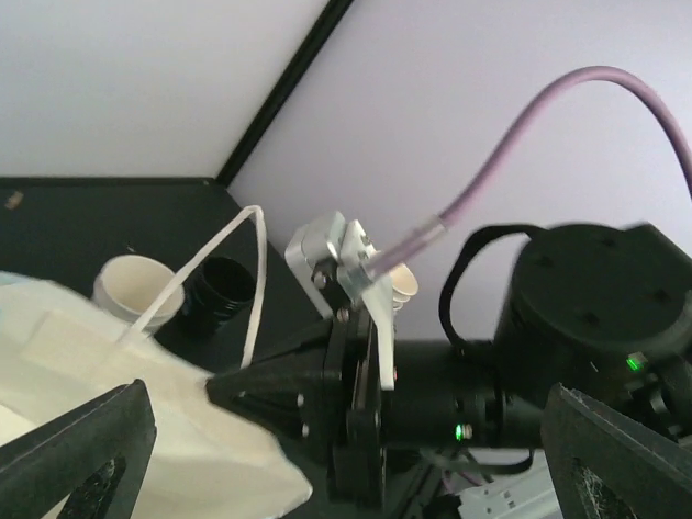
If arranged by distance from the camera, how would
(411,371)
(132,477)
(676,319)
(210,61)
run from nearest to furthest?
(132,477) < (676,319) < (411,371) < (210,61)

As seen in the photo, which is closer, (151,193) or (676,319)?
(676,319)

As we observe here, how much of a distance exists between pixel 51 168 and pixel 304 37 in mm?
514

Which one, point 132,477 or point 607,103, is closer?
point 132,477

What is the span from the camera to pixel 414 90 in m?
0.79

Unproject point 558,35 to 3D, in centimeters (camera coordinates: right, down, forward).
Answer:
(32.9, -34.7, 66.2)

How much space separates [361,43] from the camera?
819mm

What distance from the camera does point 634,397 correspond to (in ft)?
0.59

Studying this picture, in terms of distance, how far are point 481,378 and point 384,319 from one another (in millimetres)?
58

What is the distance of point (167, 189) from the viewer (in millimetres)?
838

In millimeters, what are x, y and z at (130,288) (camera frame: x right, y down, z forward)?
(-256, 34, 508)

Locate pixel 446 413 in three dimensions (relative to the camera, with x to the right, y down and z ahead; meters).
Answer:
(0.048, 0.073, 0.203)

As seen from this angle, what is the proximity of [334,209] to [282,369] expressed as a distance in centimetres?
69.8

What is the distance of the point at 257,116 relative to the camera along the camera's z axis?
3.053 feet

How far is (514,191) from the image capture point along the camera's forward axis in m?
0.73

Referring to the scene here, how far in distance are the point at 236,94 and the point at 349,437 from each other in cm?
79.6

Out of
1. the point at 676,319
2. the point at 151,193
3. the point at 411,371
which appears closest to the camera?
the point at 676,319

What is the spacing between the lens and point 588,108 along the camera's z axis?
2.151 ft

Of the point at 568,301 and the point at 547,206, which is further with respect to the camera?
the point at 547,206

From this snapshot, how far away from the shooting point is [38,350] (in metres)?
0.23

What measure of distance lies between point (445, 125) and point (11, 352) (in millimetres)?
709

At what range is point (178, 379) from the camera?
0.25 m

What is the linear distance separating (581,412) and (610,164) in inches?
27.55
